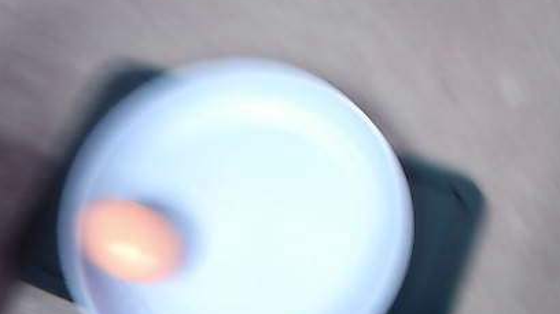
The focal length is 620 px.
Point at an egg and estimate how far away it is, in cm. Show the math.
Location: (124, 236)
Edge pixels: (78, 240), (181, 240)
Span in the image = 181 - 78 = 103 px
True span ≈ 5.8 cm
Distance = focal length * true span / span in the image = 620 * 5.8 / 103 = 34.9 cm
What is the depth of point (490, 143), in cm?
40.3
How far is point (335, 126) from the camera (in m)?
0.384
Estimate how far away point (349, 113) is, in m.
0.377
